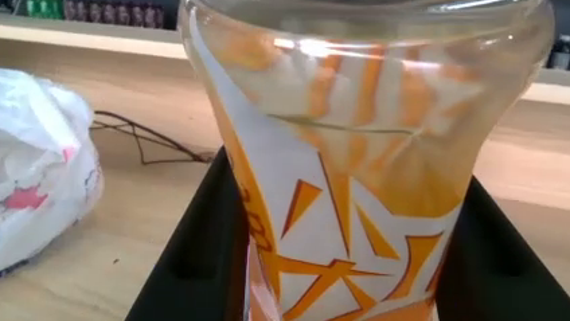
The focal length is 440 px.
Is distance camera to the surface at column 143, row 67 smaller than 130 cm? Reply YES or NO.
YES
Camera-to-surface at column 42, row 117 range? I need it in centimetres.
51.6
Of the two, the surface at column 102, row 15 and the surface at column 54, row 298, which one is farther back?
surface at column 102, row 15
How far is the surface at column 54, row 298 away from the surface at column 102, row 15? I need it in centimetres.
197.1
